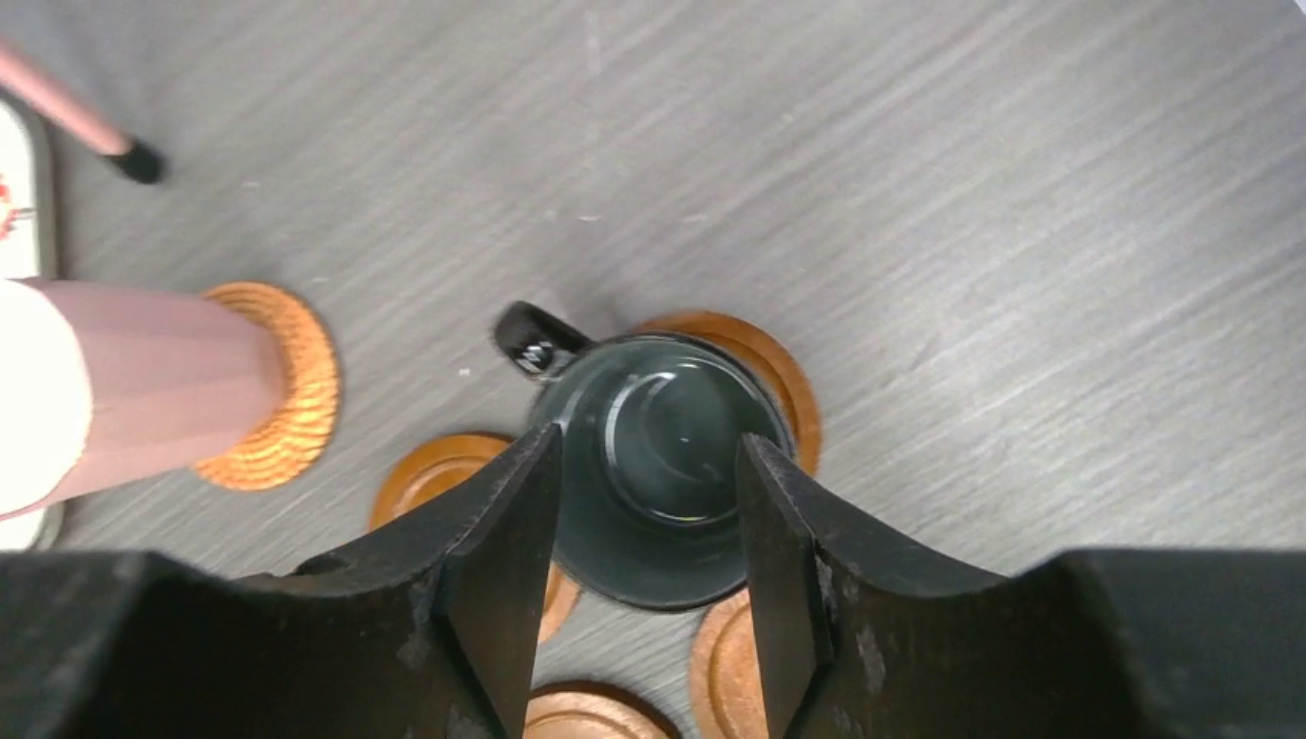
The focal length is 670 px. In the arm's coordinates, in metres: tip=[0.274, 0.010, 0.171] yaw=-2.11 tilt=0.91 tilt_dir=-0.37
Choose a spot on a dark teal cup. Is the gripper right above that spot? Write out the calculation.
Dark teal cup: at (655, 401)
Spot straight below the gripper: (720, 415)
Gap right in the picture ~ -0.028 m
Gap up in the picture ~ 0.006 m
Picture right, in the arm's axes = (cos(yaw), sin(yaw)) = (cos(-2.11), sin(-2.11)) = (-0.513, -0.858)
Picture up, in the arm's axes = (-sin(yaw), cos(yaw)) = (0.858, -0.513)
Move = gap right * picture right + gap up * picture up = -0.028 * (-0.513, -0.858) + 0.006 * (0.858, -0.513) = (0.020, 0.021) m
Target = tip + move = (0.274, 0.010) + (0.020, 0.021) = (0.294, 0.031) m
Distance to move = sqrt(0.020**2 + 0.021**2) = 0.029 m
Lined up (within 0.02 m)? 0.029 >= 0.02, so no
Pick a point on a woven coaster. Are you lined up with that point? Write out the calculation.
Woven coaster: at (279, 450)
Spot straight below the gripper: (720, 415)
Gap right in the picture ~ -0.225 m
Gap up in the picture ~ -0.022 m
Picture right, in the arm's axes = (cos(yaw), sin(yaw)) = (cos(-2.11), sin(-2.11)) = (-0.513, -0.858)
Picture up, in the arm's axes = (-sin(yaw), cos(yaw)) = (0.858, -0.513)
Move = gap right * picture right + gap up * picture up = -0.225 * (-0.513, -0.858) + (-0.022) * (0.858, -0.513) = (0.097, 0.204) m
Target = tip + move = (0.274, 0.010) + (0.097, 0.204) = (0.371, 0.214) m
Distance to move = sqrt(0.097**2 + 0.204**2) = 0.226 m
Lined up (within 0.02 m)? 0.226 >= 0.02, so no
